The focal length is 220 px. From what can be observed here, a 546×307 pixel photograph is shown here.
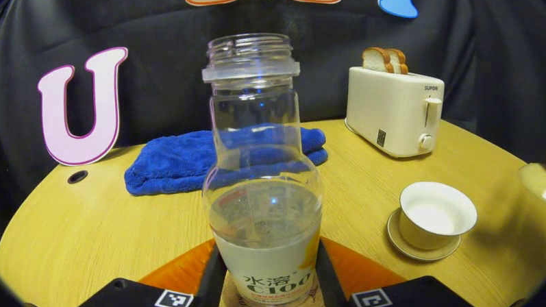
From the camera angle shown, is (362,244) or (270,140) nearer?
(270,140)

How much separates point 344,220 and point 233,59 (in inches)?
8.52

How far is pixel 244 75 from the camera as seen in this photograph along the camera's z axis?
2.98 inches

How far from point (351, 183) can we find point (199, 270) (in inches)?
9.65

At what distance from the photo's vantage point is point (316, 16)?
1.293ft

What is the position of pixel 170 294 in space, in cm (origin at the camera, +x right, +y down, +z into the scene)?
(-4.2, 6.6, 6.5)

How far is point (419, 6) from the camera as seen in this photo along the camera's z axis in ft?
1.30

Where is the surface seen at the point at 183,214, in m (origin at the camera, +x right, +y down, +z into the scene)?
(-0.111, 0.087, 0.245)

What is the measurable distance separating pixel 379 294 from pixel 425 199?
0.530 feet

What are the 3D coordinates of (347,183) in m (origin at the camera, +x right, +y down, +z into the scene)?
(0.104, 0.048, 0.292)

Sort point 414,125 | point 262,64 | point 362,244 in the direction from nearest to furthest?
point 262,64 < point 362,244 < point 414,125

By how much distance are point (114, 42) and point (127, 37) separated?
34 millimetres

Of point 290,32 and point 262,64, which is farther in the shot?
point 290,32

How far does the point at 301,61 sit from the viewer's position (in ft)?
1.49

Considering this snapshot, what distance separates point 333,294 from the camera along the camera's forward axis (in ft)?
0.26

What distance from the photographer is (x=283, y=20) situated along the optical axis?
389 mm

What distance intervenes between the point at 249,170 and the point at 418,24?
0.72 meters

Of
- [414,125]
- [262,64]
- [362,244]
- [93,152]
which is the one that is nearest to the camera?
[262,64]

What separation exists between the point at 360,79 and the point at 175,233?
0.45 metres

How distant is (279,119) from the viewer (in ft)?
0.28

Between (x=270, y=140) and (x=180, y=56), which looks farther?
(x=180, y=56)

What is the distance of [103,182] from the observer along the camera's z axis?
0.30 metres

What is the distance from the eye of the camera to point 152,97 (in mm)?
422
